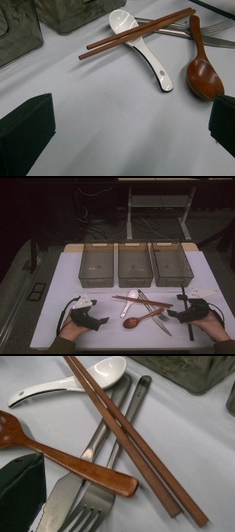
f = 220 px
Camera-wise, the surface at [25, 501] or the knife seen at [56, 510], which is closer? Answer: The surface at [25, 501]
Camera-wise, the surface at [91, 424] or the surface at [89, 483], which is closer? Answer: The surface at [89, 483]
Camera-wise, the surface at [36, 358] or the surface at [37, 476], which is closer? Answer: The surface at [37, 476]
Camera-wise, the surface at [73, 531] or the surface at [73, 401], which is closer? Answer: The surface at [73, 531]
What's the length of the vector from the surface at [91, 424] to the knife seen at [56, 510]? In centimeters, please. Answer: Around 8.7 cm
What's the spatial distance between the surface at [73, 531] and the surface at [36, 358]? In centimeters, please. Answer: Around 24.7 cm
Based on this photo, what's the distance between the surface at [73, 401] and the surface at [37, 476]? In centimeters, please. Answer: Around 16.4 cm
